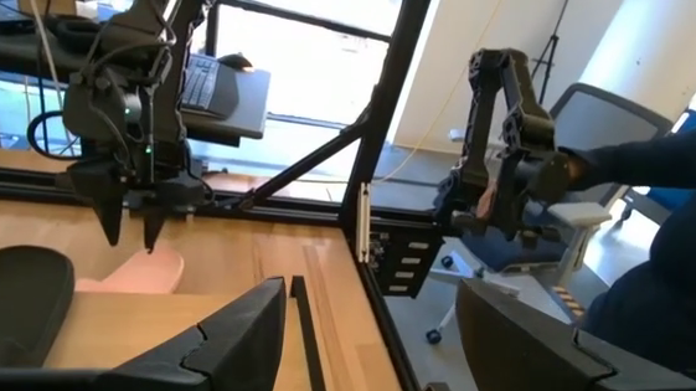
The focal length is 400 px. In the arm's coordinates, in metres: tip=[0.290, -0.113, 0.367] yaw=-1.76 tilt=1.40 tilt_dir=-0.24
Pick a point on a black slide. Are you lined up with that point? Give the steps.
Black slide: at (1, 310)
Going straight down, the gripper lands: below the image
Error right in the image ≈ -0.211 m
Error up in the image ≈ 0.133 m
Image right, in the arm's axes = (cos(yaw), sin(yaw)) = (cos(-1.76), sin(-1.76)) = (-0.188, -0.982)
Image up, in the arm's axes = (-sin(yaw), cos(yaw)) = (0.982, -0.188)
Move = error right × image right + error up × image up = -0.211 × (-0.188, -0.982) + 0.133 × (0.982, -0.188) = (0.170, 0.182) m
New position = tip + move = (0.290, -0.113) + (0.170, 0.182) = (0.460, 0.069) m
Length of the move = √(0.170² + 0.182²) = 0.249 m
Lined up (within 0.02 m)? 0.249 ≥ 0.02, so no
